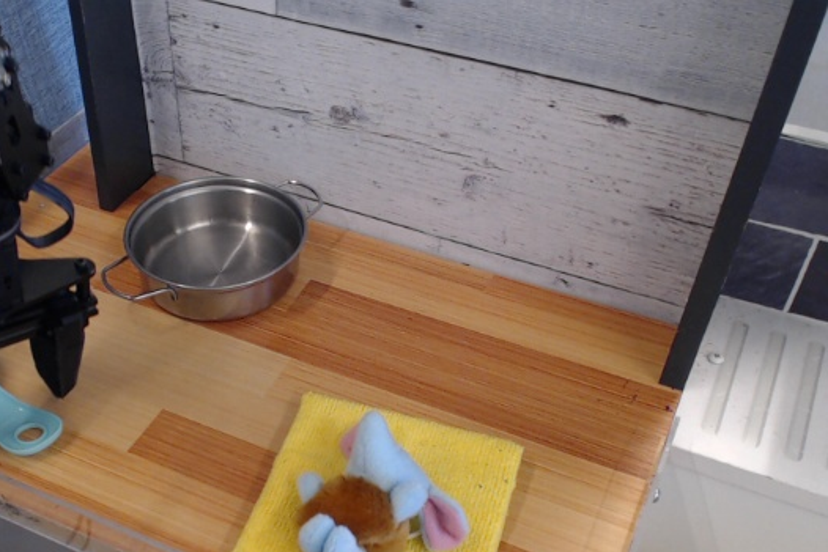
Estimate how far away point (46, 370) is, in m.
0.464
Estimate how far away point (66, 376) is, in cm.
45.3
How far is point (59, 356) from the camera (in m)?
0.439
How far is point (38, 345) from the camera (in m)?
0.459
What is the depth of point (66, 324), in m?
0.429
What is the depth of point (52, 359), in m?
0.449
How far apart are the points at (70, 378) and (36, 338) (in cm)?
2.5
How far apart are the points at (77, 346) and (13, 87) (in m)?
0.136
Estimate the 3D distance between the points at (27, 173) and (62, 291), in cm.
7.5
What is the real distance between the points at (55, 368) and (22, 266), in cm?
5.2
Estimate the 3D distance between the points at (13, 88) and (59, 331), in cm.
12.1
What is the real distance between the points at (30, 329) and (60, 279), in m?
0.028
